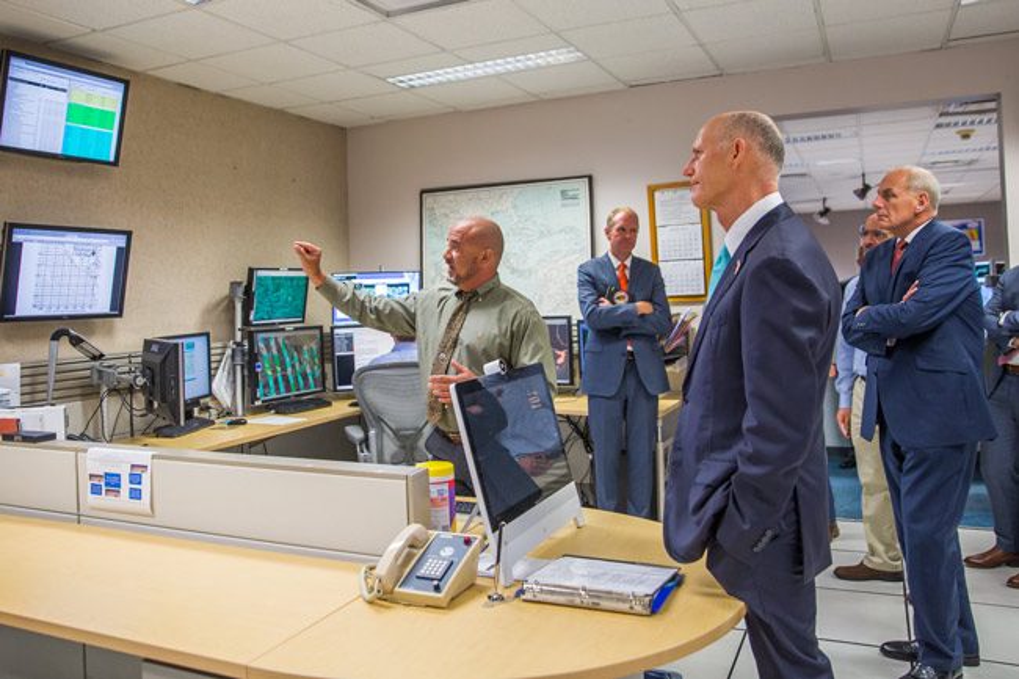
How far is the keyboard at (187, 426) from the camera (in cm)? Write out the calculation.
Edge pixels: (155, 435), (213, 420)
True size across the view ≈ 30.9 cm
Apparent size = √((213 - 155)² + (435 - 420)²) = 60 px
Focal length ≈ 820 px
Distance from the camera = focal length · true size / apparent size = 820 · 30.9 / 60 = 422.3 cm
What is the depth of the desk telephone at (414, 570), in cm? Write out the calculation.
Edge pixels: (359, 573), (478, 572)
True size across the view ≈ 24.7 cm
Apparent size = √((478 - 359)² + (573 - 572)²) = 119 px
Distance from the camera = focal length · true size / apparent size = 820 · 24.7 / 119 = 170.2 cm
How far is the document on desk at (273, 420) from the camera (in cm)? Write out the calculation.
Edge pixels: (247, 420), (305, 420)
True size across the view ≈ 33.0 cm
Apparent size = 305 - 247 = 58 px
Distance from the camera = focal length · true size / apparent size = 820 · 33.0 / 58 = 466.6 cm
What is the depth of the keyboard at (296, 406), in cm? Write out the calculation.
Edge pixels: (270, 409), (331, 401)
True size across the view ≈ 37.8 cm
Apparent size = √((331 - 270)² + (409 - 401)²) = 62 px
Distance from the camera = focal length · true size / apparent size = 820 · 37.8 / 62 = 499.9 cm
